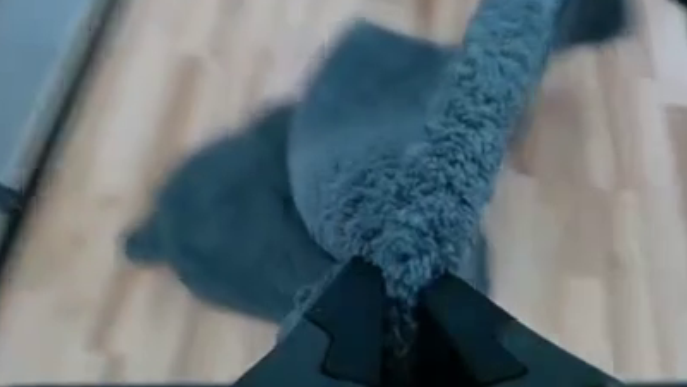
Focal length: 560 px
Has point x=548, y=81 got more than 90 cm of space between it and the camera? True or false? false
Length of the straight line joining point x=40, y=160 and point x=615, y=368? 62.2 cm
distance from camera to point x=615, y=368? 50.8 cm
